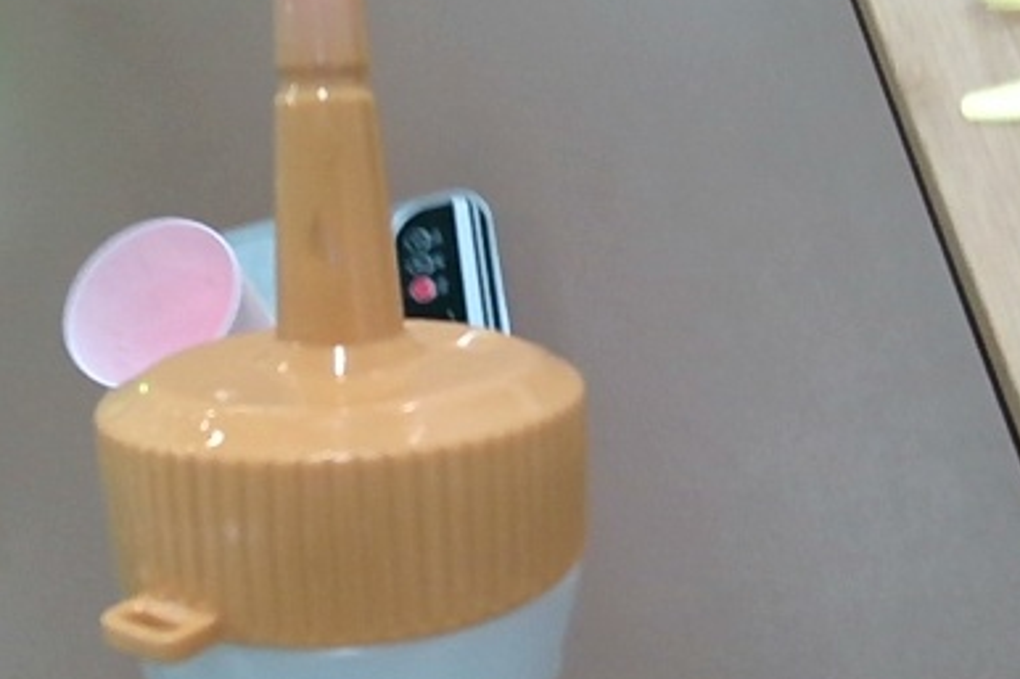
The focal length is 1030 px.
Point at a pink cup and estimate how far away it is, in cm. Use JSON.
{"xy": [167, 289], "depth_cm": 40.9}
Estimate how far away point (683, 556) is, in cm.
43.7
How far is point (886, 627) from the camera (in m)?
0.405
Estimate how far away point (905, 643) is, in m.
0.401
